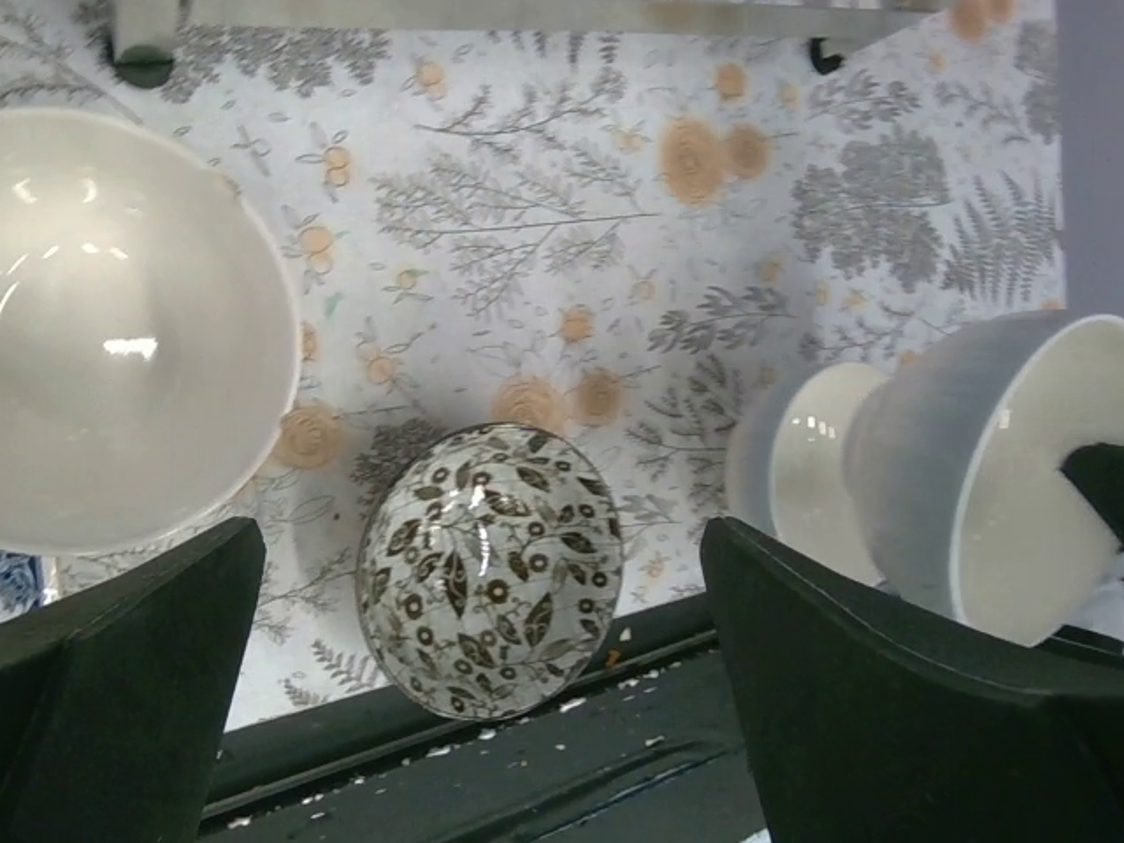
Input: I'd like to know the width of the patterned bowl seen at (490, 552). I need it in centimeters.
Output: 12
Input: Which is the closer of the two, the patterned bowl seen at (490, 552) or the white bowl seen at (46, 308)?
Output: white bowl
